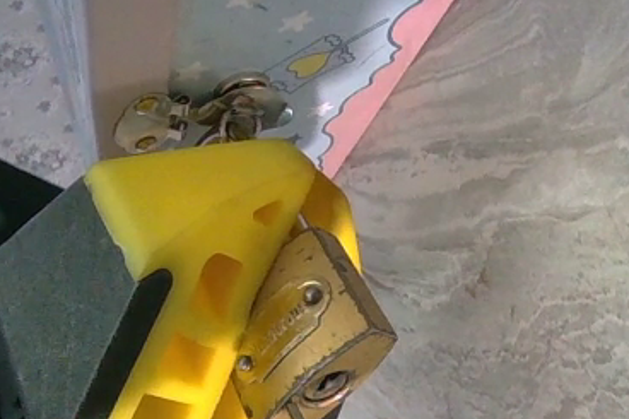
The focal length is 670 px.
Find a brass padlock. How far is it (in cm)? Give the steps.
Location: (310, 334)
Opposite edges: (239, 397), (360, 276)
Size in the image = √((360 - 239)² + (397 - 276)²) = 171 px
Actual size ≈ 3.0 cm
Depth = focal length × actual size / size in the image = 670 × 3.0 / 171 = 11.8 cm
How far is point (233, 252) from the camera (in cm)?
11.4
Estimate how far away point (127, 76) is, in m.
0.123
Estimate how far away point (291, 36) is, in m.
0.128
